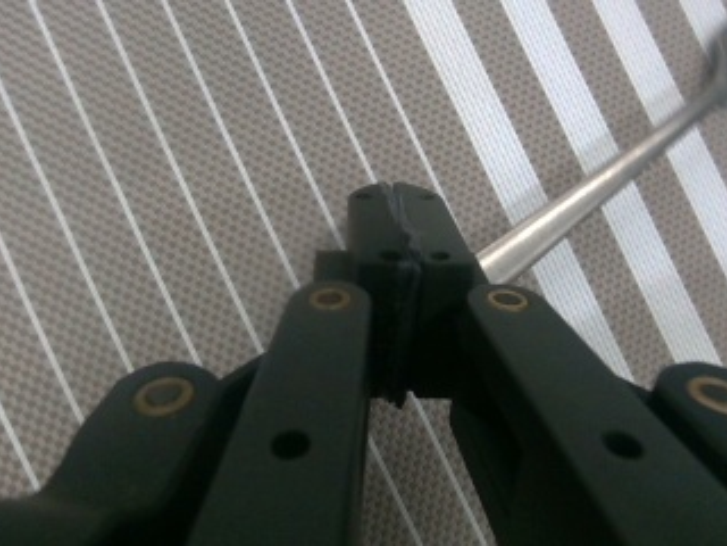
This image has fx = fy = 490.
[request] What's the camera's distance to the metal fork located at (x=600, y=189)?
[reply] 11.8 centimeters.
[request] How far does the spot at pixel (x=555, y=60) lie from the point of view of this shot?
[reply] 11.9 centimeters.
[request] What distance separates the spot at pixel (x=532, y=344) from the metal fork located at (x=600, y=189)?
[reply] 6.7 centimeters.
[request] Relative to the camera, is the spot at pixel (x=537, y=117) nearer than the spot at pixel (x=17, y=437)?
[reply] Nope.
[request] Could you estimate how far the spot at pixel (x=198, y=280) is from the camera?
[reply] 10.4 centimeters.
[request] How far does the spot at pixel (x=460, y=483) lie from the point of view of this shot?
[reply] 10.8 centimeters.
